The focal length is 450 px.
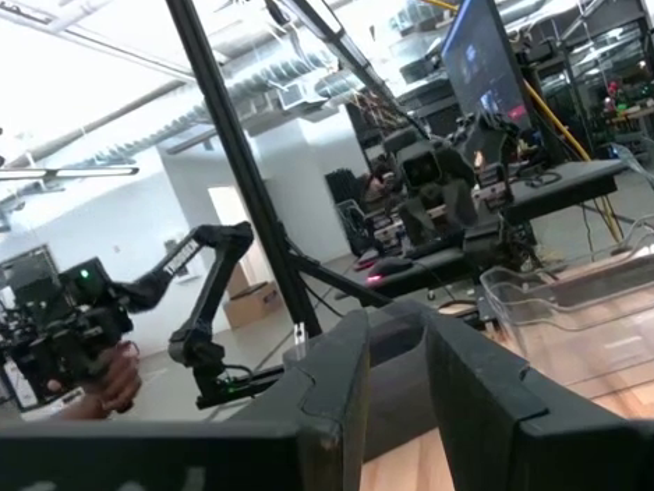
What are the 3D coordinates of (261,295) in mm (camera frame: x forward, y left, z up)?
(5048, 709, -546)

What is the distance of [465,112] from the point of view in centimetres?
150.2

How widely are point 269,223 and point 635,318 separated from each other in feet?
1.897

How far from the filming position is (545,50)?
1303mm

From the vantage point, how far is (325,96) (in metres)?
5.480

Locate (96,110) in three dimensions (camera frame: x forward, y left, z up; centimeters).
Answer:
(483.5, 236.9, 139.3)

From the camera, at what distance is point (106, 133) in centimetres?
507.3

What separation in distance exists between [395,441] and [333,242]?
4.986 metres

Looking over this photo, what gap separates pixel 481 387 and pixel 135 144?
18.443ft

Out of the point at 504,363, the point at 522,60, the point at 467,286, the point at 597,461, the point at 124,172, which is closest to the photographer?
the point at 597,461

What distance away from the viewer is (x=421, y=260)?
1.131 meters

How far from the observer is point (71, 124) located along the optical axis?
4.884m

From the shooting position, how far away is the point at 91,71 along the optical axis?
425.9cm

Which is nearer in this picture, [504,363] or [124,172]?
[504,363]

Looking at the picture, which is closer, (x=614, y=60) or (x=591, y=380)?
(x=591, y=380)

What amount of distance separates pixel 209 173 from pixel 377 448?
5.541 meters

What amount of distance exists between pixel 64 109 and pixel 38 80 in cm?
54.0

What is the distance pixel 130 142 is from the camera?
507.7 centimetres

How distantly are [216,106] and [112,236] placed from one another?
5170mm

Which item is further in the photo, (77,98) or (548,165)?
(77,98)

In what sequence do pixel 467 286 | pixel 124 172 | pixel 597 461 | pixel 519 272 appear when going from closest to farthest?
pixel 597 461 → pixel 519 272 → pixel 467 286 → pixel 124 172

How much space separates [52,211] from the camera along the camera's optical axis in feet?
17.643

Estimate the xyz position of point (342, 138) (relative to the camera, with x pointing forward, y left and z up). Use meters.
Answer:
(5.461, -0.197, 1.286)
